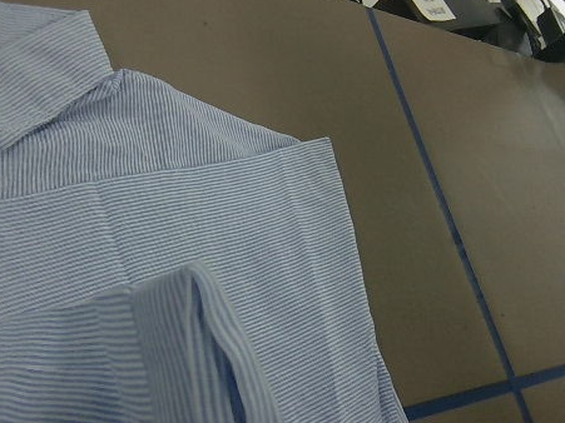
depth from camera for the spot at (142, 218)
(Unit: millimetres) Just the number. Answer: 351
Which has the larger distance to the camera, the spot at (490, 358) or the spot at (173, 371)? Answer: spot at (490, 358)
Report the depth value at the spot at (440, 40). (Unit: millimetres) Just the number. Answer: 686
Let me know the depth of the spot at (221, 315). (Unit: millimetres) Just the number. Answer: 208
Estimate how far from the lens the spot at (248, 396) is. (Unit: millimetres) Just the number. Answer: 190
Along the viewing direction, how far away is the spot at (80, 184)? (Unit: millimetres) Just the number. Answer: 337
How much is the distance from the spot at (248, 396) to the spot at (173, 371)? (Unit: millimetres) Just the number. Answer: 33
